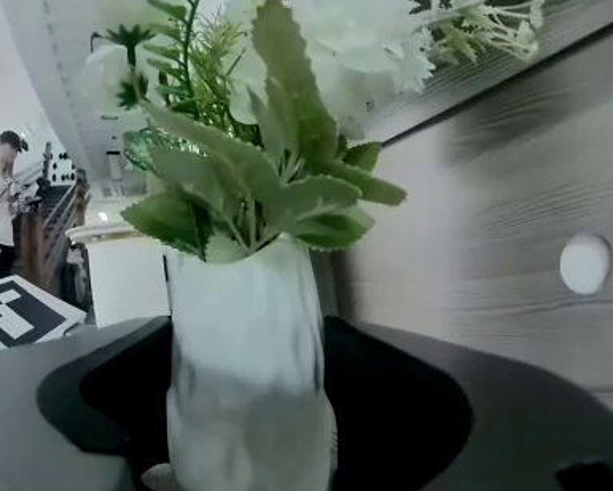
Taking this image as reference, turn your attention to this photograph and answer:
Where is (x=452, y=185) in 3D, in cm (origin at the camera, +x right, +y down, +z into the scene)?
(15.9, -5.8, 24.6)

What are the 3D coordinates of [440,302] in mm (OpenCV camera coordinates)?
(155, 67, 277)

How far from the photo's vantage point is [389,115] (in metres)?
0.274

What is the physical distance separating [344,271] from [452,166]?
213 millimetres

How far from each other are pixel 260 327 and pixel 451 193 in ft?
0.834

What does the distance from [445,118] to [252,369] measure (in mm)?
287

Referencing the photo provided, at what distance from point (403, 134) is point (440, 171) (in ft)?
0.205

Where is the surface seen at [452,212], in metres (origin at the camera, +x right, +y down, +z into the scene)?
(0.159, -0.030, 0.252)

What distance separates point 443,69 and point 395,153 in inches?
4.39

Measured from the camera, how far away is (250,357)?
0.078 meters

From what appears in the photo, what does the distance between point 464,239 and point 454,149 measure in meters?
0.094

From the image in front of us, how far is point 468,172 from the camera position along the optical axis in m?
0.230

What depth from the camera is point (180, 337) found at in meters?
0.077

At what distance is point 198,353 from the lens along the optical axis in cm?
7.6

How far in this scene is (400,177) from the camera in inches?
11.48

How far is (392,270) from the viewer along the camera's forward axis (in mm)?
322

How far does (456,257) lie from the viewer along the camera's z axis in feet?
0.847

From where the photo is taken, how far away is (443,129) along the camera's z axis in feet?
0.781
